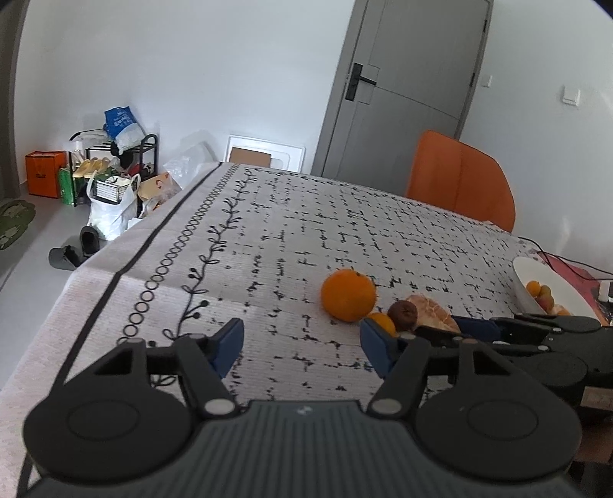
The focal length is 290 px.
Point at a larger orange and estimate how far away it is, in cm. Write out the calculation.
Location: (348, 293)
Edges: (323, 283), (373, 308)
Size in the image = sqrt((373 - 323)**2 + (308 - 283)**2) = 56 px
Real size ~ 4.3 cm
Depth = focal length * real size / size in the image = 290 * 4.3 / 56 = 22.3 cm
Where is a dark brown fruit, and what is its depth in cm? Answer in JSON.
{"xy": [403, 312], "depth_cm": 21.9}
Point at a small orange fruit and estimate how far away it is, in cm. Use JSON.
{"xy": [533, 286], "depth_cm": 31.1}
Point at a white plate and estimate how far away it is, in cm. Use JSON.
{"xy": [522, 265], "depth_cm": 33.6}
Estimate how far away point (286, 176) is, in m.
0.487
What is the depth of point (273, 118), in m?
1.542
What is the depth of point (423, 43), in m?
1.255
